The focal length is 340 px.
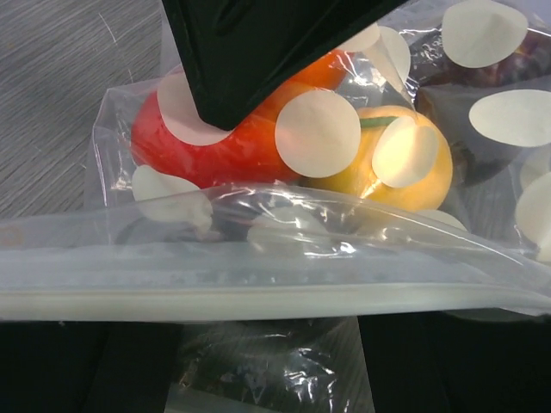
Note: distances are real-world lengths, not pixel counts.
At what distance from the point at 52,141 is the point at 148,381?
0.131 m

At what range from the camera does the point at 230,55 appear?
0.087m

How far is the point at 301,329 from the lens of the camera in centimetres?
14.9

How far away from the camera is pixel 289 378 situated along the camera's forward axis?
13.8 centimetres

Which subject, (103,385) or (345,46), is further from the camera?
(345,46)

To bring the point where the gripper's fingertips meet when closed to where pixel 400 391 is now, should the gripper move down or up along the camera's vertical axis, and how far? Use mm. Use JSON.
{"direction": "down", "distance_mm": 31}

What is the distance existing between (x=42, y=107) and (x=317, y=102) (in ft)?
0.491

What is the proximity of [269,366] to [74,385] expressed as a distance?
3.49 inches

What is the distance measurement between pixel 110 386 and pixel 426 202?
0.349 ft

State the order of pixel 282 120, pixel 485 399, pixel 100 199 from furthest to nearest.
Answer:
1. pixel 100 199
2. pixel 282 120
3. pixel 485 399

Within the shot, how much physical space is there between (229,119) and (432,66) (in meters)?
0.092

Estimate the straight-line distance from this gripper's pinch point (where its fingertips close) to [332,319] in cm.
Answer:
4.4

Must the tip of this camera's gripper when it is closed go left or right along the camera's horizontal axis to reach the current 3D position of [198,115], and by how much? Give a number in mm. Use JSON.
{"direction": "left", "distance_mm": 23}

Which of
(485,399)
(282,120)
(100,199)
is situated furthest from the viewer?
(100,199)

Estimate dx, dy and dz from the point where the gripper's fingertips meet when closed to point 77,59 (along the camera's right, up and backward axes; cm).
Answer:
(-11.1, 10.2, -4.2)

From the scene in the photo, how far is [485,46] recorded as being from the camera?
0.436 ft

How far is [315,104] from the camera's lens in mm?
109

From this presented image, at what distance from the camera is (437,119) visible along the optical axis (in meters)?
0.131

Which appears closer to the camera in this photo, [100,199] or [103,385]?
[103,385]

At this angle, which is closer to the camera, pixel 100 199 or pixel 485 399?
pixel 485 399

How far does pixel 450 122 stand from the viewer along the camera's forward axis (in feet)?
0.427

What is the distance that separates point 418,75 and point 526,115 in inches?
1.65

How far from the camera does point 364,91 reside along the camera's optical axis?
117 mm

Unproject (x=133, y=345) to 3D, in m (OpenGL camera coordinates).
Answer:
(-0.036, -0.035, -0.085)

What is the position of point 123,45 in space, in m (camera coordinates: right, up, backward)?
(-0.093, 0.099, -0.204)

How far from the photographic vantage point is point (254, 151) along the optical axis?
108 mm

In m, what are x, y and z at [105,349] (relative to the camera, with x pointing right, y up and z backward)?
(-0.036, -0.030, -0.071)
